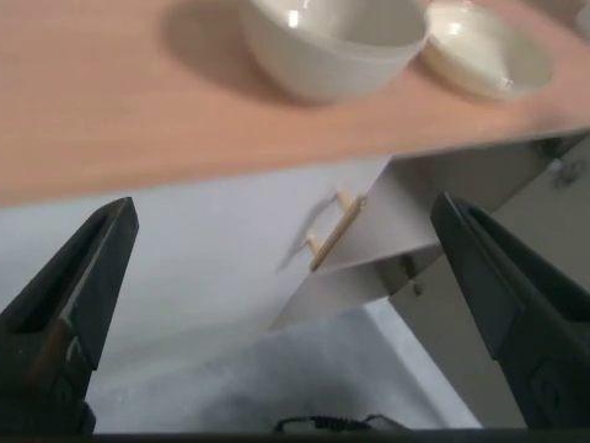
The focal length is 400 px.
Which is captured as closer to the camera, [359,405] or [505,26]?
[505,26]

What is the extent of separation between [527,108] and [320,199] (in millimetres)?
221

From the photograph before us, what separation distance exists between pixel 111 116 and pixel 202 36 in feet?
0.401

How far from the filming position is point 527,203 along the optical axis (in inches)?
26.93

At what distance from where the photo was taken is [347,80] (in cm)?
26.9

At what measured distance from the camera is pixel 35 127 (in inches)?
7.87

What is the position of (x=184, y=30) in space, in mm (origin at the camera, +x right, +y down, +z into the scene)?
(-86, -149, 304)

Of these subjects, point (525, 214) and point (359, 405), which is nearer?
point (525, 214)

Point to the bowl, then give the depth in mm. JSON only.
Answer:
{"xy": [338, 49], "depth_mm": 250}

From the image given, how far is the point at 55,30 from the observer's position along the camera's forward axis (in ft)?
0.833

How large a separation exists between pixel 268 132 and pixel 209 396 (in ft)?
2.574

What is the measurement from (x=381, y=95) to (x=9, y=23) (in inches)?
10.79

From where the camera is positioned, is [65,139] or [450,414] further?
[450,414]

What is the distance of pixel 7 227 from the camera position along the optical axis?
20.9cm

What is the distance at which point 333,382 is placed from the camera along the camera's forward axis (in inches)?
39.13

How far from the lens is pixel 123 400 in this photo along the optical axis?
0.812m

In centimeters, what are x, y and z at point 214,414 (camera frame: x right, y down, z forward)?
(-17.9, 42.6, 86.1)

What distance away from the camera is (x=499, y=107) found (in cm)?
39.3

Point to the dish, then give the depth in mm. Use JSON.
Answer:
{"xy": [486, 55], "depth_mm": 467}
